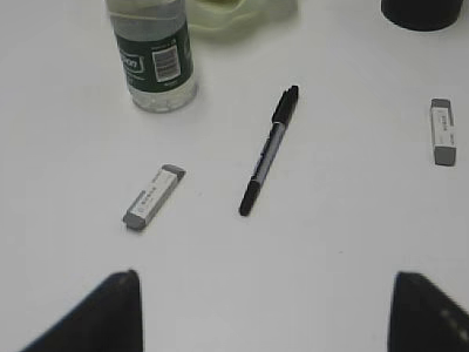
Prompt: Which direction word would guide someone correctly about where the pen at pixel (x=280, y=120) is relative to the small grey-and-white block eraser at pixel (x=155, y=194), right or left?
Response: right

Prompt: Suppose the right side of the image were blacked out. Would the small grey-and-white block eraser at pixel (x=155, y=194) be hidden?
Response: no

